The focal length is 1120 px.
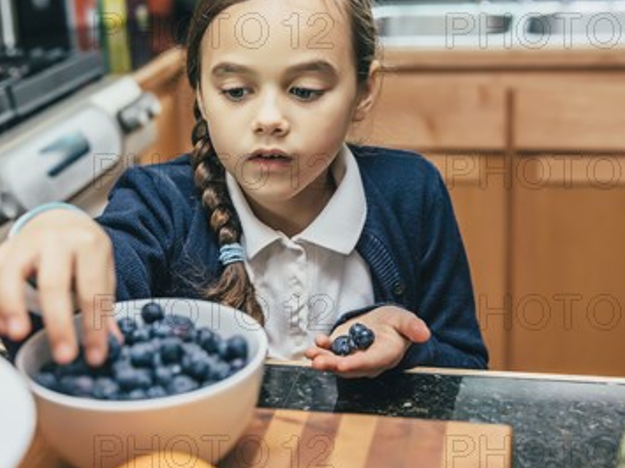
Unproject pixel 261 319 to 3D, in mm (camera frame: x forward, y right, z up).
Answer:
(1223, -56, -93)

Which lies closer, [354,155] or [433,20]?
[354,155]

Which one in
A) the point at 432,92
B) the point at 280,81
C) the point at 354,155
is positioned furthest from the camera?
the point at 432,92

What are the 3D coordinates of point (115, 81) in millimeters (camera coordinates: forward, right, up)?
(2096, -373, 288)

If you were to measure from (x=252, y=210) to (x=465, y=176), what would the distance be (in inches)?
48.8

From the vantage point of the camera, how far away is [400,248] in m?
1.25

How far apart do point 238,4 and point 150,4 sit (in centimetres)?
186

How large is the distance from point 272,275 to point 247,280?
0.13 feet

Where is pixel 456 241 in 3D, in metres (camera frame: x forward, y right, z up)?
(1.30, 0.17, -0.01)

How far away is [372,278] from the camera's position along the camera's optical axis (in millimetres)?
1240

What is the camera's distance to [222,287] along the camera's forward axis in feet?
3.89

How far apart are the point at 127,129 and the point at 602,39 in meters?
1.03

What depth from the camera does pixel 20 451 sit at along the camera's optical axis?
0.55 metres

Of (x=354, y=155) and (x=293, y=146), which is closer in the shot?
(x=293, y=146)

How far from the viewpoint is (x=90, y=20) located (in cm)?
278

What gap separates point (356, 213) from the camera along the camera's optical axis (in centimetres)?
122

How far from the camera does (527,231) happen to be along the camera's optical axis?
2.44 m

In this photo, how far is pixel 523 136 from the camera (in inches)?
93.2

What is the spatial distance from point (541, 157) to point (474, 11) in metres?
0.56

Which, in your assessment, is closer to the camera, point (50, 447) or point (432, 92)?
point (50, 447)

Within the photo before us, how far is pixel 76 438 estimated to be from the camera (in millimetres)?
681

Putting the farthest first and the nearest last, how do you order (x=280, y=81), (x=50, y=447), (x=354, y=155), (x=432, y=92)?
(x=432, y=92) → (x=354, y=155) → (x=280, y=81) → (x=50, y=447)

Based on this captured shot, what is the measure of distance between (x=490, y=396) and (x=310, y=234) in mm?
396
